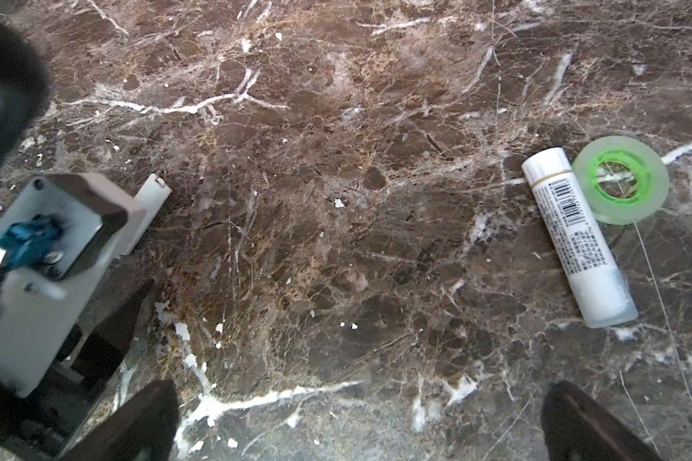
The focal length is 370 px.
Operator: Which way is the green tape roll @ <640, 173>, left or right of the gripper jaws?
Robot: Confirmed: right.
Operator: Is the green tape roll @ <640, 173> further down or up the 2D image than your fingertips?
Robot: In the 2D image, the green tape roll @ <640, 173> appears further up.
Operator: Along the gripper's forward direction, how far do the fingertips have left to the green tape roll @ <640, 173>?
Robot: That'd be 13.7 cm.
